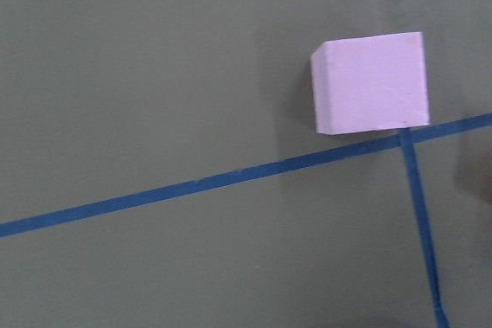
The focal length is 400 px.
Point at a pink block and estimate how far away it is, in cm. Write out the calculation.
Pixel: (369, 80)
Opposite edges: (365, 38), (374, 128)
Apparent span = sqrt((374 - 365)^2 + (128 - 38)^2) = 90 px
Physical span ≈ 5.7 cm
Distance from the camera = focal length * physical span / apparent span = 400 * 5.7 / 90 = 25.3 cm
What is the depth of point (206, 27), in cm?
30.6
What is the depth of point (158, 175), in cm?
30.6
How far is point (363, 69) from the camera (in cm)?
25.2
